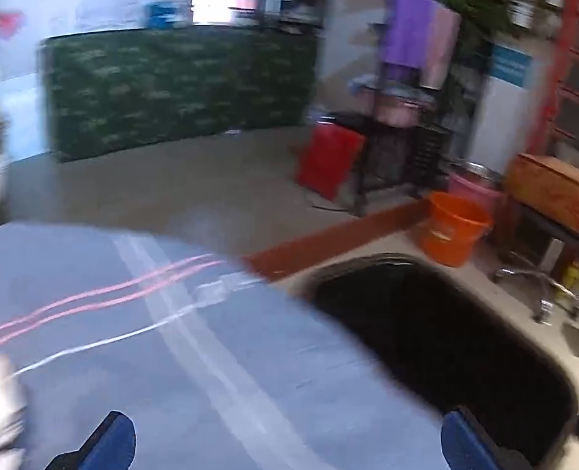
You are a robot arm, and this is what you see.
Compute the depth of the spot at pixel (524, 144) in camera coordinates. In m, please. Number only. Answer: 1.8
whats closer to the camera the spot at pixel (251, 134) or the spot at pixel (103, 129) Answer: spot at pixel (103, 129)
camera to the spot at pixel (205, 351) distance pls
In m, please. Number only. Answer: 0.2
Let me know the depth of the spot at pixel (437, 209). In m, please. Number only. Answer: 1.5
